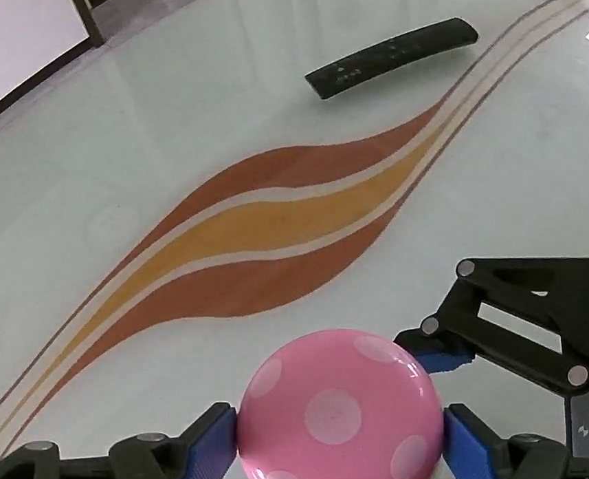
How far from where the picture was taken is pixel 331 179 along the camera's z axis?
1.238ft

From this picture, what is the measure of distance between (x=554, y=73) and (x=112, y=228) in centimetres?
40.8

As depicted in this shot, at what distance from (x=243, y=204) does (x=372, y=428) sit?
0.275m

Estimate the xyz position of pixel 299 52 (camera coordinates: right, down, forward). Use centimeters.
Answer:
(0.2, -18.3, 48.1)

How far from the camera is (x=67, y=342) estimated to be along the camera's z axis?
0.340 m

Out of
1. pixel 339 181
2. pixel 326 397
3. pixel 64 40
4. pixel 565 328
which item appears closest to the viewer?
pixel 326 397

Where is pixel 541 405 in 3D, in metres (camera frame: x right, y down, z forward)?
(0.140, 0.092, 0.257)

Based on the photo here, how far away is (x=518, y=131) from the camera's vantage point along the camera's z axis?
37.8 centimetres

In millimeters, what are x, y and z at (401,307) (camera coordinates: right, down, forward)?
(65, 41, 309)

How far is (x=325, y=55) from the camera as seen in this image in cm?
47.2

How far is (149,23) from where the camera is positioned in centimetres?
153.3

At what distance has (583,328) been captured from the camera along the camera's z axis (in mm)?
159

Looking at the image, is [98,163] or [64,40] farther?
[64,40]

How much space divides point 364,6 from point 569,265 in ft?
1.422

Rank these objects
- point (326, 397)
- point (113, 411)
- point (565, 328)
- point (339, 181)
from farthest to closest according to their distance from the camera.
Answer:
point (339, 181), point (113, 411), point (565, 328), point (326, 397)

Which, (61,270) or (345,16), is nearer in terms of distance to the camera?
(61,270)

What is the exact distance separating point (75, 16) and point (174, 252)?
1.353 m

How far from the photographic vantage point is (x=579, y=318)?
0.162 metres

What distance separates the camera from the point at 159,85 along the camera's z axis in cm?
49.1

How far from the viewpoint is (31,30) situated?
51.35 inches

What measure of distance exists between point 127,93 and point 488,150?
352mm

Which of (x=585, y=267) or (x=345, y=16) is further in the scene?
(x=345, y=16)

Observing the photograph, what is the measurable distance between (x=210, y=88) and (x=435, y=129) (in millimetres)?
213
